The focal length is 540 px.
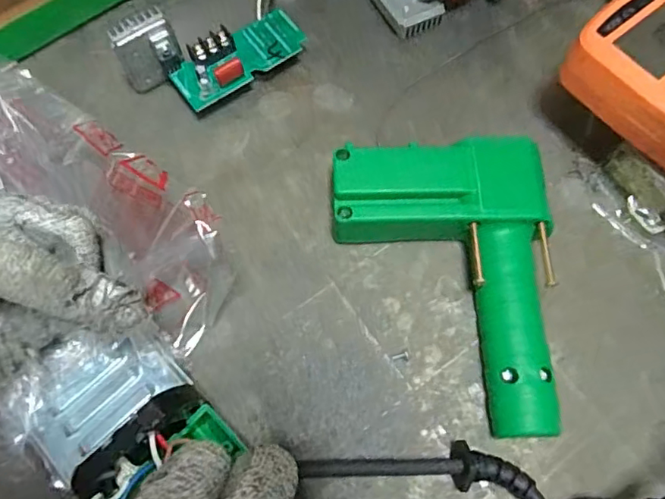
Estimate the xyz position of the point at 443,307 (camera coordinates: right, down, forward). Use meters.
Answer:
(0.058, 0.030, 0.280)

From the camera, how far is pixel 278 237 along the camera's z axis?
0.296 metres

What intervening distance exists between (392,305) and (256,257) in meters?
0.076

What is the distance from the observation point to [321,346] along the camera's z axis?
0.901ft

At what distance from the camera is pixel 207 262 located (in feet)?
0.928

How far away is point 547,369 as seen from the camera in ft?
0.824

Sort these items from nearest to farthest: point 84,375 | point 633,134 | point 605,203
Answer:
point 84,375 → point 633,134 → point 605,203

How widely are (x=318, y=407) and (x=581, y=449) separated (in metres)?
0.128

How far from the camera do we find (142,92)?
1.059 feet

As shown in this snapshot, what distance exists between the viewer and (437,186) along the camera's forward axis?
27.3 cm

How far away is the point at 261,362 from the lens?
0.888 feet

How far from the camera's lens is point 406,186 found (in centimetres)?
27.3

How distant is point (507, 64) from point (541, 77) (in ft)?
0.075

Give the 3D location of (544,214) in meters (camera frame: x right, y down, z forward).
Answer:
(0.108, -0.017, 0.270)

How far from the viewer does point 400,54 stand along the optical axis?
336 mm

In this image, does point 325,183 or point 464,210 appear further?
point 325,183

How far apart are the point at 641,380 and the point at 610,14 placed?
0.182 meters

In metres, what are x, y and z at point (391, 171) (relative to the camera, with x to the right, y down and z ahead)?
(0.030, -0.040, 0.275)

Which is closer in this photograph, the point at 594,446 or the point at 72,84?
the point at 594,446

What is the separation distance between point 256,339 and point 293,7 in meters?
0.213

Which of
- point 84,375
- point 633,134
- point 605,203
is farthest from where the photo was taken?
point 605,203

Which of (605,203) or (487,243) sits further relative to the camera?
(605,203)

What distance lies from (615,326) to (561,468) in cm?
7.8
